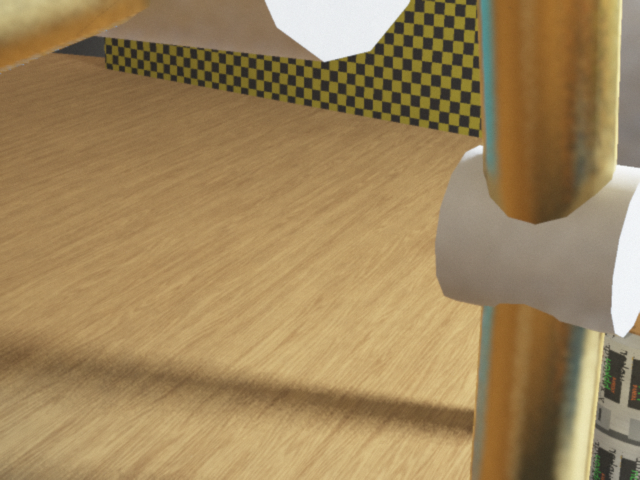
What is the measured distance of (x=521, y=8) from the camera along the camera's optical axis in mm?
396

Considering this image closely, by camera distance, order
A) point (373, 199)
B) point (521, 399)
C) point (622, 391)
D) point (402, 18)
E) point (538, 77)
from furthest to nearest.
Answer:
1. point (402, 18)
2. point (373, 199)
3. point (622, 391)
4. point (521, 399)
5. point (538, 77)

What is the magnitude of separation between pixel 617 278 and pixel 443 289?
0.255ft

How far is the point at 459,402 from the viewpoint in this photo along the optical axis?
2137 mm

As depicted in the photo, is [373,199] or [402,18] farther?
[402,18]

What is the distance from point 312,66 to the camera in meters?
4.769

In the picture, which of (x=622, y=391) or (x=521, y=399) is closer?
(x=521, y=399)

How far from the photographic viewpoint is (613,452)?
0.561m

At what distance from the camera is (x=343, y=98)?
185.08 inches

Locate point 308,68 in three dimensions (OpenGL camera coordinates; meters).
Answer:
(-0.050, 0.748, -4.787)

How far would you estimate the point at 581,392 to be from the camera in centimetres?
47.1

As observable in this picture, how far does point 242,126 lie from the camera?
442.6cm

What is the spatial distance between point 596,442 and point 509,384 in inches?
4.91

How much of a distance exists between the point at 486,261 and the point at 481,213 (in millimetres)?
20

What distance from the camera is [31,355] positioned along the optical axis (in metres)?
2.309

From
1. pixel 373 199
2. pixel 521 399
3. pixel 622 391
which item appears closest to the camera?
pixel 521 399

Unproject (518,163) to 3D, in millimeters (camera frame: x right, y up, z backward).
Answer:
(78, 30, -430)

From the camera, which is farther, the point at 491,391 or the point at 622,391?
the point at 622,391

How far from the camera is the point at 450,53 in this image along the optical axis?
14.125 feet

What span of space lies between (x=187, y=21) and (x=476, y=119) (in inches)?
165.39

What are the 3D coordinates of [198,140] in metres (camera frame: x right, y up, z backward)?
(-0.463, 0.379, -4.182)

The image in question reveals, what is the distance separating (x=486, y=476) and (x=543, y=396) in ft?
0.167

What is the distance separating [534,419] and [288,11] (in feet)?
1.119
